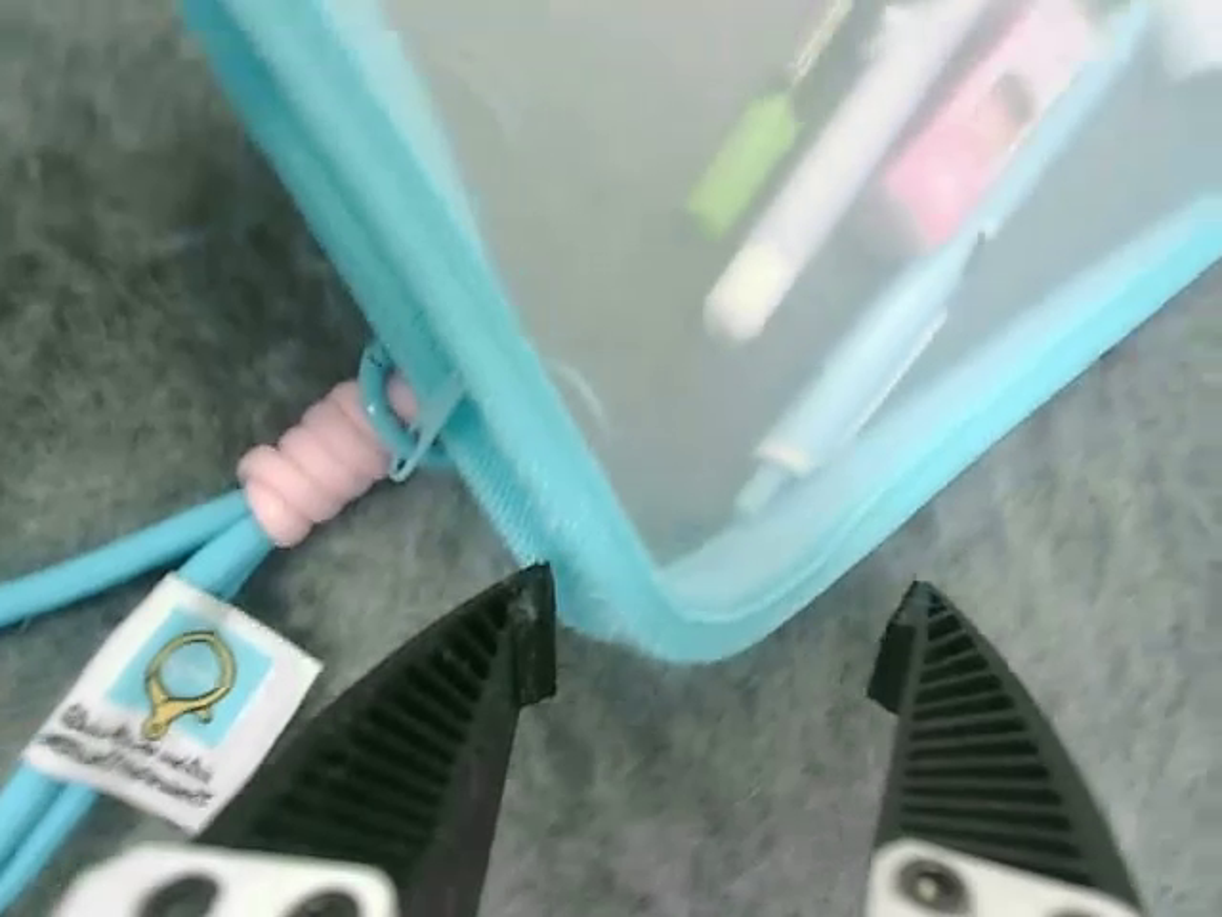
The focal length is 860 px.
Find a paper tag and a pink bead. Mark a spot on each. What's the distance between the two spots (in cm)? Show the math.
Paper tag: at (168, 698), depth ≈ 13.2 cm
Pink bead: at (308, 469), depth ≈ 13.8 cm
Difference across the image ≈ 4.0 cm
Depth difference = 13.8 - 13.2 = 0.6 cm
Total distance = √(difference across the image² + depth difference²) = √(4.0² + 0.6²) = 4.0 cm
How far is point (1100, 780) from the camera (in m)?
0.198
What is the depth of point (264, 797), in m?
0.082
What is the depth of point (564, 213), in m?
0.157
